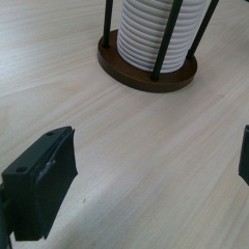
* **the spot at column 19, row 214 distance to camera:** 66 millimetres
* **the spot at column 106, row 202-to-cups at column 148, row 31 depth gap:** 50 millimetres
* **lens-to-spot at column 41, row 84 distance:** 194 millimetres
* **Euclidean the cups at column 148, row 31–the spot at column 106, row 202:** 138 millimetres
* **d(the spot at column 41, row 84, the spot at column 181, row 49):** 129 millimetres
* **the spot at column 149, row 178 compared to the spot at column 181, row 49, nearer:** The spot at column 149, row 178
